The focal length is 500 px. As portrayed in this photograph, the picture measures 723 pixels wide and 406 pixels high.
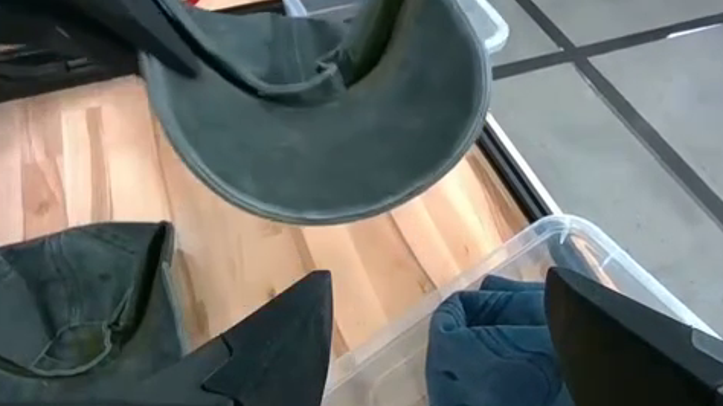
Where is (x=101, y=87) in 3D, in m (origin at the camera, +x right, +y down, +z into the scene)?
(-0.322, -0.143, 0.646)

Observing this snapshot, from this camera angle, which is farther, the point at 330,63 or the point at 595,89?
the point at 595,89

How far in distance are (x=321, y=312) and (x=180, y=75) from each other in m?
0.176

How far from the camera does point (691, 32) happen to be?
2125mm

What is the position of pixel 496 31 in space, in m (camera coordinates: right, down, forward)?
(0.133, -0.169, 0.482)

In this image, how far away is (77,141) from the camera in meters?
0.593

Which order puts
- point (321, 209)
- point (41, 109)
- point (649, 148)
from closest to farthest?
point (321, 209) → point (41, 109) → point (649, 148)

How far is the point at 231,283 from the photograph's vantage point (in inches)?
19.13

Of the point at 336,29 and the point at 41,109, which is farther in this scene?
the point at 41,109

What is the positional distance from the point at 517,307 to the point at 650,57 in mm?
2193

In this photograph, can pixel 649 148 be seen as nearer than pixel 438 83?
No

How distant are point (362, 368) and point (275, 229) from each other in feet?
0.563

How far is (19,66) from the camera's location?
2.072 ft

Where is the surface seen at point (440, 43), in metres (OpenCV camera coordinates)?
(0.039, -0.078, 0.242)

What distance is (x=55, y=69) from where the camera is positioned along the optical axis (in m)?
0.635

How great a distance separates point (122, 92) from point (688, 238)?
1.613 meters

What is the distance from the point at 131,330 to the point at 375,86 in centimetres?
31.3

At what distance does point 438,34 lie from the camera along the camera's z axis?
24.4 centimetres

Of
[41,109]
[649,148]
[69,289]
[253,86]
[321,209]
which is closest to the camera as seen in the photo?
[321,209]

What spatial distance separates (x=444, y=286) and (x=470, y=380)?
0.677 ft

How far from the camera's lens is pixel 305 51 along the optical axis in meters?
0.278

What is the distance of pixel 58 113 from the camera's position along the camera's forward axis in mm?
619

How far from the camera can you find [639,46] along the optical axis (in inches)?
81.35
